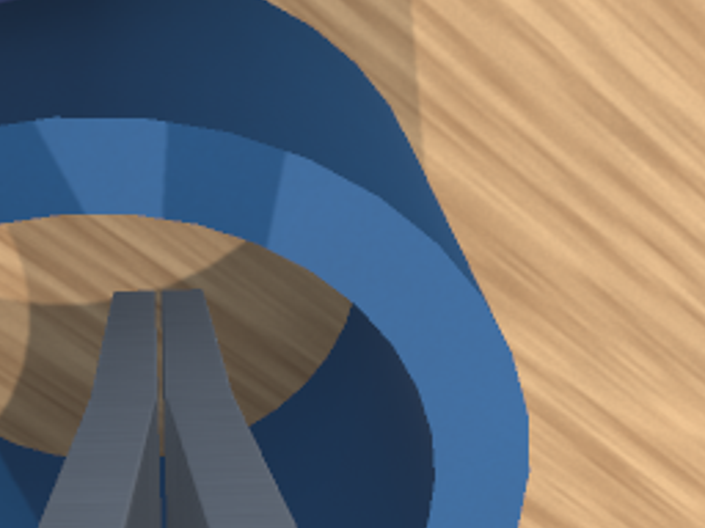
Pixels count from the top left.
For this image, determine the depth of the spot at column 224, row 59.
approx. 4.8 inches
Say the depth of the spot at column 640, row 152.
approx. 6.8 inches
From where this photo was taken, how far away is the spot at column 560, row 180?
approx. 6.8 inches
